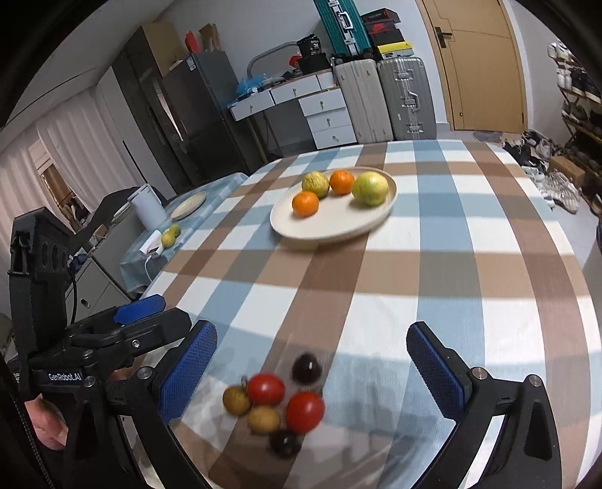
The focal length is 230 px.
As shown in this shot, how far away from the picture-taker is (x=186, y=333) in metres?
0.124

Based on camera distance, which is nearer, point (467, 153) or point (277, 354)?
point (277, 354)

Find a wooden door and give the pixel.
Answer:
(478,64)

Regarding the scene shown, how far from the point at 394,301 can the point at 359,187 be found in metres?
0.170

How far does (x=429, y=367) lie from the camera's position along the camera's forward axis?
0.272ft

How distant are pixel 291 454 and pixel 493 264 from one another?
26.0 centimetres

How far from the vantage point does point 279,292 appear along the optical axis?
0.268m

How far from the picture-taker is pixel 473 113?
147.1cm

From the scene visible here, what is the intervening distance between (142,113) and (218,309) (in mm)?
3058

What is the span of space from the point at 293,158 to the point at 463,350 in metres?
0.636

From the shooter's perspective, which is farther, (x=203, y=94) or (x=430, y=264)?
(x=203, y=94)

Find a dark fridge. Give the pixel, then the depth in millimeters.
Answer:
(203,109), 1646 millimeters

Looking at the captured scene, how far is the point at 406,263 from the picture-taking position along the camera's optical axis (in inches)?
9.32

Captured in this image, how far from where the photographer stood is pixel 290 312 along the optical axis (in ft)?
0.791

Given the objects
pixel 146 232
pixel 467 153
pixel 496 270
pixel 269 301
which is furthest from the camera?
pixel 146 232

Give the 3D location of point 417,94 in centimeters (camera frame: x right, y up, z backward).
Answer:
(75.8, 118.0, -120.2)

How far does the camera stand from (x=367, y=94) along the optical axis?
1339 millimetres

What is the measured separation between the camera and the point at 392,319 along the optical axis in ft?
0.644

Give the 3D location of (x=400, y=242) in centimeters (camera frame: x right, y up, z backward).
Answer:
(10.6, 2.1, -26.1)
